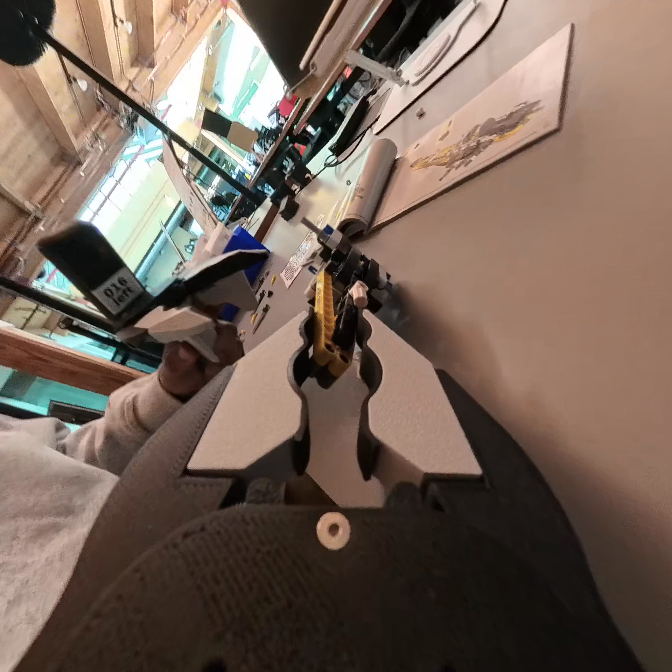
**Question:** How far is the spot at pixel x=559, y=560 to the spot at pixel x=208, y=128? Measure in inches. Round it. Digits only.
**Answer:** 134

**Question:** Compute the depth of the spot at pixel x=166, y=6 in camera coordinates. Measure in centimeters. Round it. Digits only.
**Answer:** 469

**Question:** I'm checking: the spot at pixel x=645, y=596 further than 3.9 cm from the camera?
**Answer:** Yes.

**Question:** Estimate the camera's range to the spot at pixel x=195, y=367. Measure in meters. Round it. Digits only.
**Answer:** 0.28

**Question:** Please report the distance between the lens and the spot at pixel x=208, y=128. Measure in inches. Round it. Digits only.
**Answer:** 101

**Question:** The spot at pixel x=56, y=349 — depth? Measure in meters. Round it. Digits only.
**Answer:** 1.59

